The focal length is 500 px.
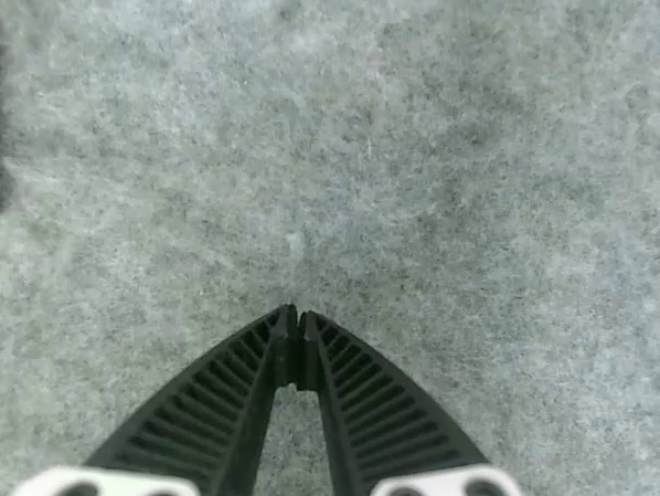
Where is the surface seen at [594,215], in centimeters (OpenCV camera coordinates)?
(7.7, -0.9, 14.9)

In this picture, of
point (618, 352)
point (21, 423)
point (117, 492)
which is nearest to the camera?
point (117, 492)

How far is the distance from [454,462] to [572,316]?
0.277 feet

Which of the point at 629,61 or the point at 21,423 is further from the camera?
the point at 629,61

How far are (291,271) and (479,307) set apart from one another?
54mm

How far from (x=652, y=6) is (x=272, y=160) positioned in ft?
0.42

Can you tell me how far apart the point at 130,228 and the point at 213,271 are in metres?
0.02

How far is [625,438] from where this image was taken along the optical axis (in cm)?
14.6

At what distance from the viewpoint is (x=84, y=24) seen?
5.27 inches

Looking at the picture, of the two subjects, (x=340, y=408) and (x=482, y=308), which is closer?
(x=340, y=408)

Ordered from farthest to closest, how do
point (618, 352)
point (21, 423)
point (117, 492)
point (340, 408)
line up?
point (618, 352) → point (21, 423) → point (340, 408) → point (117, 492)

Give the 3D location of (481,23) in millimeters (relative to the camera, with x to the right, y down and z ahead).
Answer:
(45, -66, 148)

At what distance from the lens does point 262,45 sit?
14.0cm

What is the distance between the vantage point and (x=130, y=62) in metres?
0.14

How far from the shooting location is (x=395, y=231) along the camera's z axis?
0.14 m

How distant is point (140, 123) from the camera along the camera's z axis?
0.439 feet

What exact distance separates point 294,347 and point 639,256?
0.11 meters

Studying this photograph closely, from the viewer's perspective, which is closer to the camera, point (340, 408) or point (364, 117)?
point (340, 408)

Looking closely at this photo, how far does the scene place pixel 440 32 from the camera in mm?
146

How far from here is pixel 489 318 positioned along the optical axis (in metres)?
0.14

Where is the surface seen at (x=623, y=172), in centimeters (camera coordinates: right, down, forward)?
(8.7, -2.2, 15.1)

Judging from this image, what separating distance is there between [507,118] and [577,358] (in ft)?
0.24

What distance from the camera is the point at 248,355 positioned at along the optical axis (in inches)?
4.29
